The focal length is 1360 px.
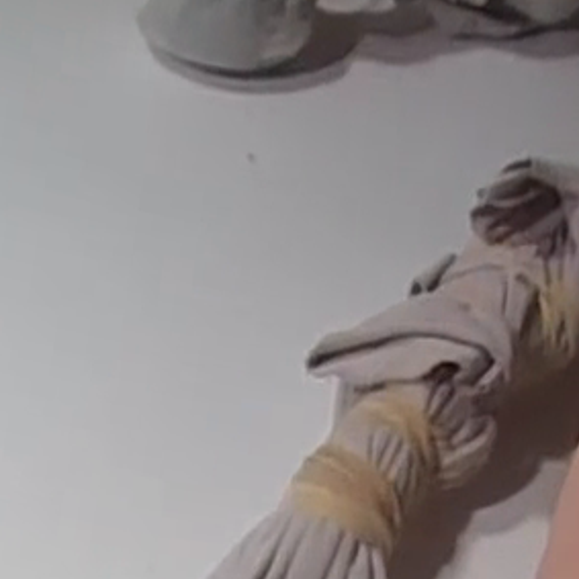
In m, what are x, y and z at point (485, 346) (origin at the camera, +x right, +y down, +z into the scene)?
(0.045, 0.013, 0.310)

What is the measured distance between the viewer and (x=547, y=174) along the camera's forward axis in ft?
1.071

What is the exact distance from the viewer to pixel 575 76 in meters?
0.494

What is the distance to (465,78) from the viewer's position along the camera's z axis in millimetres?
486

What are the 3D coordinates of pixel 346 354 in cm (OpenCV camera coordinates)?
(1.3, 1.5, 31.6)

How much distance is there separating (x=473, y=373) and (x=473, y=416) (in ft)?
0.038

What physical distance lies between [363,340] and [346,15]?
8.31 inches

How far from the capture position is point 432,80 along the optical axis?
487 mm

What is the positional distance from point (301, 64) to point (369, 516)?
0.697ft

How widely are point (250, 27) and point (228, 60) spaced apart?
0.70 inches

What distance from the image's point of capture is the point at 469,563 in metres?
0.308

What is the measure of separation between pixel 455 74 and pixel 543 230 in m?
0.154

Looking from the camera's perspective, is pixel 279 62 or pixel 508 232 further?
pixel 279 62

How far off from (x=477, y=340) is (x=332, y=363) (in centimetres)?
3.4

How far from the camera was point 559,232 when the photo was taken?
340mm

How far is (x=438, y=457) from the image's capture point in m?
0.306

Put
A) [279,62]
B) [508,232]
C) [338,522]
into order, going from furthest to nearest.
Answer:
1. [279,62]
2. [508,232]
3. [338,522]

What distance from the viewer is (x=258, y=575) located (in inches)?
10.82

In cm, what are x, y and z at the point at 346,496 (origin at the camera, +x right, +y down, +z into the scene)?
(1.2, 4.4, 28.5)

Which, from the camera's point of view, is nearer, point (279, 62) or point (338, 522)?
point (338, 522)

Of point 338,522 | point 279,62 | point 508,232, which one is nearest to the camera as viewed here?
point 338,522

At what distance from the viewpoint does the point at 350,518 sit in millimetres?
284
